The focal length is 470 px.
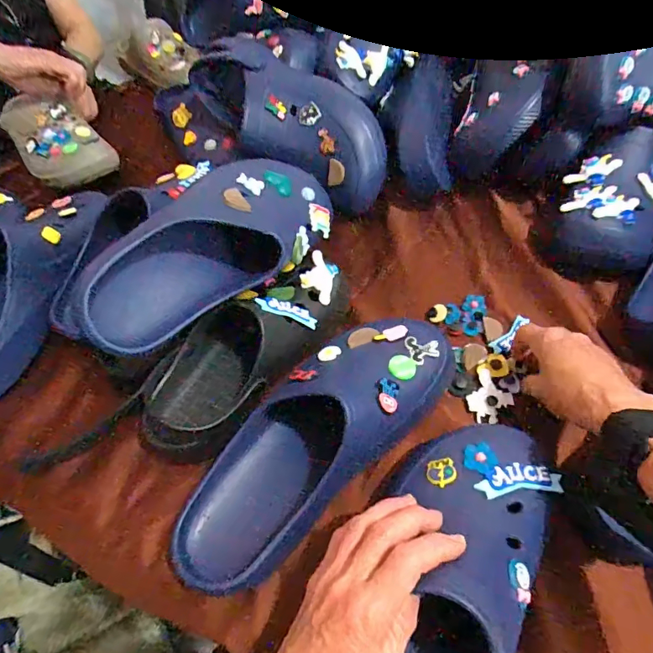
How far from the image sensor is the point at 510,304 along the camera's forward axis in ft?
1.72

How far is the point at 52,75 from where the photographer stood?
688mm

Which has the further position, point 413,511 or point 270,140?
point 270,140

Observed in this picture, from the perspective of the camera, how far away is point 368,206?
1.962 ft

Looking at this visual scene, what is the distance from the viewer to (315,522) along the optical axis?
1.296 feet

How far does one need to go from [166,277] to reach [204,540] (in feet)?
0.72

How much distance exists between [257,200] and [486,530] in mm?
339

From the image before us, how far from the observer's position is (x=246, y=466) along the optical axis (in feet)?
1.32

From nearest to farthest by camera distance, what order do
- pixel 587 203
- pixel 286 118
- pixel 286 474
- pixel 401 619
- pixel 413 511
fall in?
pixel 401 619, pixel 413 511, pixel 286 474, pixel 587 203, pixel 286 118

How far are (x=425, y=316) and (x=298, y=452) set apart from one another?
0.22 metres

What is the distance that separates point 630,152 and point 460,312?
0.27 metres

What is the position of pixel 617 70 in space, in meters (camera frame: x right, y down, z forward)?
(0.300, -0.265, 0.482)

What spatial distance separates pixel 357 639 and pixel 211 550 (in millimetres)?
154

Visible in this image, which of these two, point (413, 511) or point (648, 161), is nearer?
point (413, 511)

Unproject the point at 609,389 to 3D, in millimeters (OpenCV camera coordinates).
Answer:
(199, 44, 328)

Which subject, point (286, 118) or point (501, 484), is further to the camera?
point (286, 118)

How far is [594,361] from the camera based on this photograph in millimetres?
361

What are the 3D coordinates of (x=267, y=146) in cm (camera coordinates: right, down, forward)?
(-7.4, -22.5, 58.4)

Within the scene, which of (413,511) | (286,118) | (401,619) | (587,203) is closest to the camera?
(401,619)

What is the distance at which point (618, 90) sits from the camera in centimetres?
48.7

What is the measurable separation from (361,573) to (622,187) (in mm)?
488

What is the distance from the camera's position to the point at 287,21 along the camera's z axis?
70.7 cm

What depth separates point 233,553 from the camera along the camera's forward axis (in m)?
0.37
